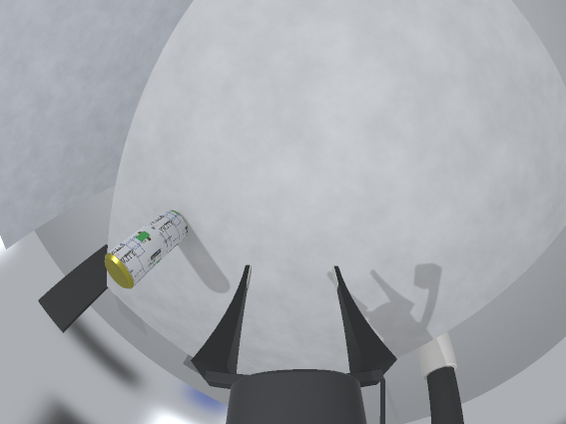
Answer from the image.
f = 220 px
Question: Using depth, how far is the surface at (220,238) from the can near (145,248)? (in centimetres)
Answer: 11.2

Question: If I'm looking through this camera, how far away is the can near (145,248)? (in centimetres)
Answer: 23.6

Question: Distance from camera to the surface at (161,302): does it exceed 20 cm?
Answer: Yes.

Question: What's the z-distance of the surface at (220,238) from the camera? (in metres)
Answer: 0.317

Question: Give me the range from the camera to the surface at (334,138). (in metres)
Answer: 0.224

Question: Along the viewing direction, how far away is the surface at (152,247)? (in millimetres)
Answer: 246

